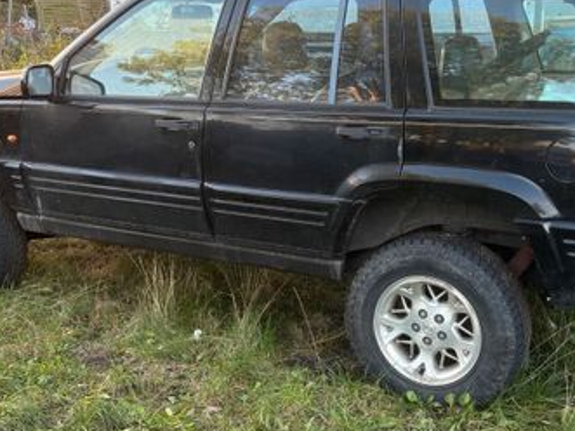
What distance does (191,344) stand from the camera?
405cm

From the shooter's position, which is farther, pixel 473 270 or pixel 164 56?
pixel 164 56

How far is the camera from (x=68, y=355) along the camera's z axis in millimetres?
3956

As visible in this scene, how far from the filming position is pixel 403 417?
11.3ft

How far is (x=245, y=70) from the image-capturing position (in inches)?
154

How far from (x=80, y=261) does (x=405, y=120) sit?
2.61 m

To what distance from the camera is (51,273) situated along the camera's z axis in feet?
16.6

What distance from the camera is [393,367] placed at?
11.9 ft

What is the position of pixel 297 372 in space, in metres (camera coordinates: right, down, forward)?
(0.05, 0.70, 3.78)

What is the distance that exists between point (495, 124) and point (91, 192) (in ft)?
6.92

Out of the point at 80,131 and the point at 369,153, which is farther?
the point at 80,131

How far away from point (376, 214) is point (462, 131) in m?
0.55

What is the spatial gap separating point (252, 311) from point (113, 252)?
1.42m

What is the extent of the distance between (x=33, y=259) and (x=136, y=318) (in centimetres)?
136

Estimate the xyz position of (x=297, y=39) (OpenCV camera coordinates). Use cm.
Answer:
(5, -80, 383)

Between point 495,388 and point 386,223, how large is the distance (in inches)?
32.3

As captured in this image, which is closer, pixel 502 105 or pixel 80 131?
pixel 502 105

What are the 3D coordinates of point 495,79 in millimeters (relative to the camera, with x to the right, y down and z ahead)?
(839, -549, 3391)

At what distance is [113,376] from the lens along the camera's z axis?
12.1 ft

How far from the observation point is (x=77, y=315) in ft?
14.6

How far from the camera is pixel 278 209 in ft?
12.5
